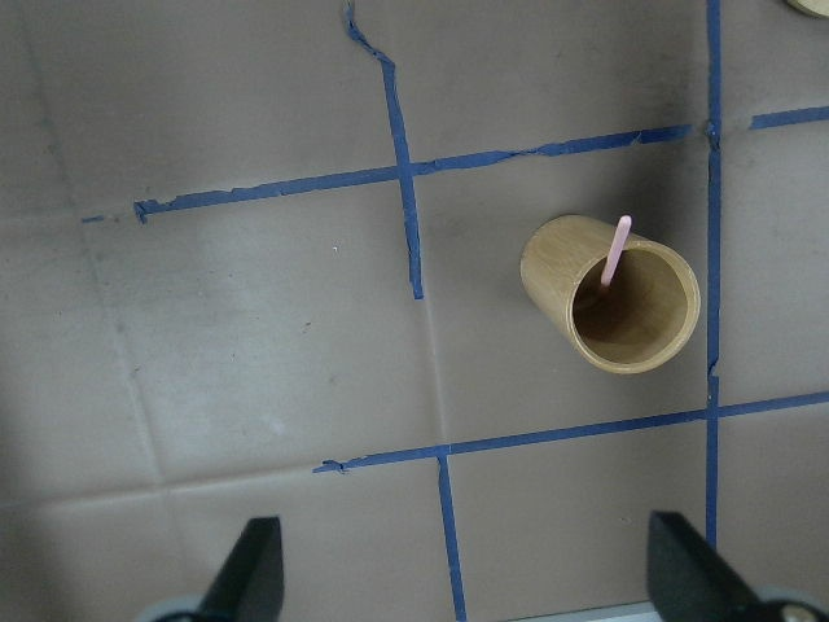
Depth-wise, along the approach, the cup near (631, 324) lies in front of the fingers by 26 cm.
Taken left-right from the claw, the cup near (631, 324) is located 14 cm right.
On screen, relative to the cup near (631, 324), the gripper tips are lower.
